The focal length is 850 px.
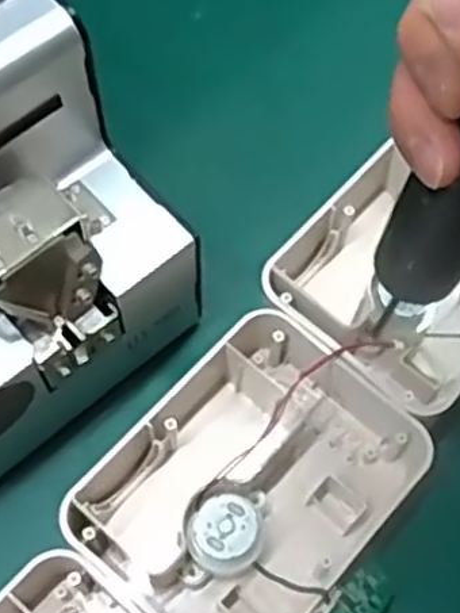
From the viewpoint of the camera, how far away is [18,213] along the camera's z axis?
305 millimetres

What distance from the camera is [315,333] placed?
0.35 meters

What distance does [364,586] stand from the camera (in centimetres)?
33.6

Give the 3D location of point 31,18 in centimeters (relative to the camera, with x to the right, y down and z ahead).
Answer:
(-6.4, -9.3, 28.9)

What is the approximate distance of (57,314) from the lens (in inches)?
12.59

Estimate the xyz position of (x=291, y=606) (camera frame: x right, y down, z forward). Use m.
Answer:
(0.026, 0.125, 0.345)

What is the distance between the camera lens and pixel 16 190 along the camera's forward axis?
309mm

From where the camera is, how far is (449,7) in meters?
0.19

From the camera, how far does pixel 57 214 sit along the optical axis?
309 millimetres

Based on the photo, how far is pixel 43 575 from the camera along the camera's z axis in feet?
1.15

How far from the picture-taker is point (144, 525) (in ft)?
1.16

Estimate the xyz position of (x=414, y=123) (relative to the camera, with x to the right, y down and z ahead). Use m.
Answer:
(0.050, -0.049, 0.232)
